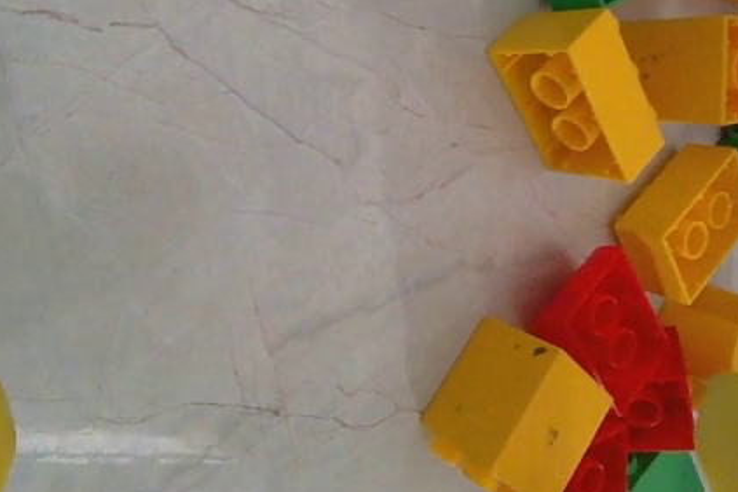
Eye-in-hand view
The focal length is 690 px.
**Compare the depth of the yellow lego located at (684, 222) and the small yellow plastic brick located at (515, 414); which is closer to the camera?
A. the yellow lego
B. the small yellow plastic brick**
B.

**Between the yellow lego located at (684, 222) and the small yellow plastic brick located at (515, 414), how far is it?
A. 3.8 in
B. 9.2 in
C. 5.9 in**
A.

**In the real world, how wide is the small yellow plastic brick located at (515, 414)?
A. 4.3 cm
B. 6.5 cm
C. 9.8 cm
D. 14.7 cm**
A.

